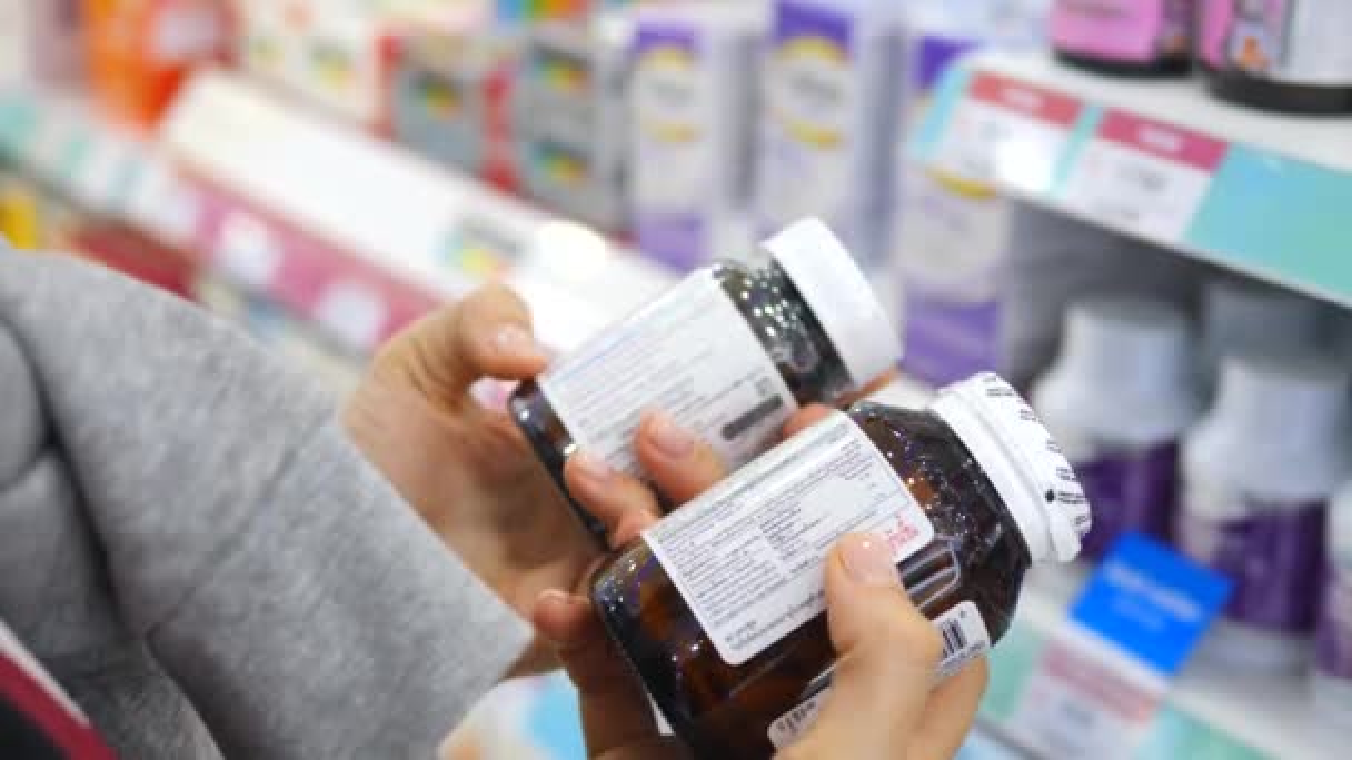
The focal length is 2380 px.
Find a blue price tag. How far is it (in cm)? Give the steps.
Pixel: (1150, 603)
Opposite edges: (1084, 590), (1217, 614)
Apparent size = √((1217 - 1084)² + (614 - 590)²) = 135 px
True size ≈ 4.8 cm
Distance = focal length × true size / apparent size = 2380 × 4.8 / 135 = 84.6 cm
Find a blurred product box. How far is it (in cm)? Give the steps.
Pixel: (574, 118)
Opposite edges: (572, 23), (579, 218)
Apparent size = √((579 - 572)² + (218 - 23)²) = 195 px
True size ≈ 9.6 cm
Distance = focal length × true size / apparent size = 2380 × 9.6 / 195 = 117.2 cm
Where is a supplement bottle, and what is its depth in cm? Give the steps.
Pixel: (719, 358)
Opposite edges: (528, 434), (870, 296)
Apparent size = √((870 - 528)² + (434 - 296)²) = 369 px
True size ≈ 11.0 cm
Distance = focal length × true size / apparent size = 2380 × 11.0 / 369 = 70.9 cm
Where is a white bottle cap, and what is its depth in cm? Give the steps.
Pixel: (1019, 463)
Opposite edges: (963, 381), (1077, 552)
Apparent size = √((1077 - 963)² + (552 - 381)²) = 206 px
True size ≈ 5.6 cm
Distance = focal length × true size / apparent size = 2380 × 5.6 / 206 = 64.7 cm
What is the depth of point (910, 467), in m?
0.640
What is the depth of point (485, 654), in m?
0.627
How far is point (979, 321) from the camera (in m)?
0.937
